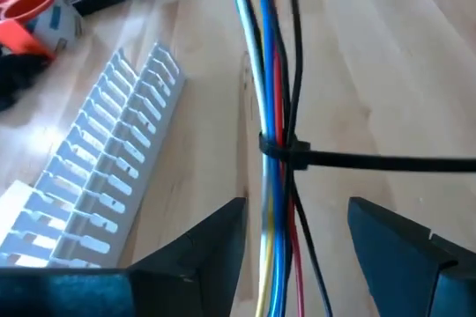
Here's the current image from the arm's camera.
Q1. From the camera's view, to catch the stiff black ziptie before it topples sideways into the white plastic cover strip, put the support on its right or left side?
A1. left

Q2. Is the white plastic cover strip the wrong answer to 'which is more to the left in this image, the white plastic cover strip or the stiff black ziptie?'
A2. no

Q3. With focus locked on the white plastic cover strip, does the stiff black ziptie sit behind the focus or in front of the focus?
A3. in front of the focus

